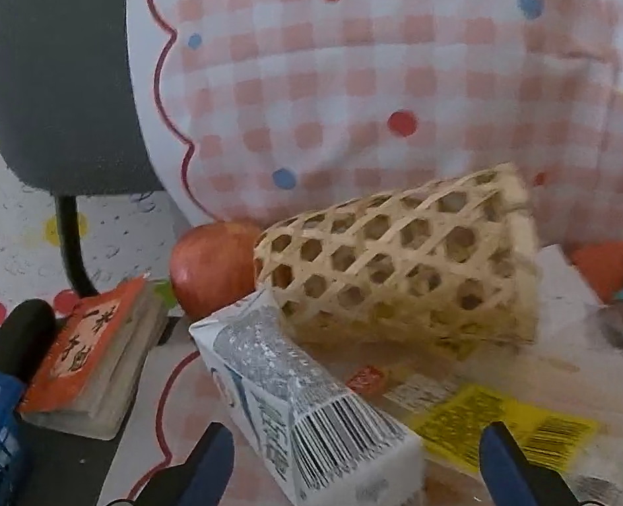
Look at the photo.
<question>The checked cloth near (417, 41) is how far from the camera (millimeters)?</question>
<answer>roughly 185 mm</answer>
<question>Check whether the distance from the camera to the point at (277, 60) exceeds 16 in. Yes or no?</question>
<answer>no</answer>
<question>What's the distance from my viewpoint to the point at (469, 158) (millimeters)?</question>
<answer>roughly 210 mm</answer>
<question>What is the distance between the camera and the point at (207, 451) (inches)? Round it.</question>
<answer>roughly 3 in</answer>
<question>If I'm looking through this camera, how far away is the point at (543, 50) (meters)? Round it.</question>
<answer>roughly 0.17 m</answer>
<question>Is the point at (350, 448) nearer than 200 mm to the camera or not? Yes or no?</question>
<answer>yes</answer>
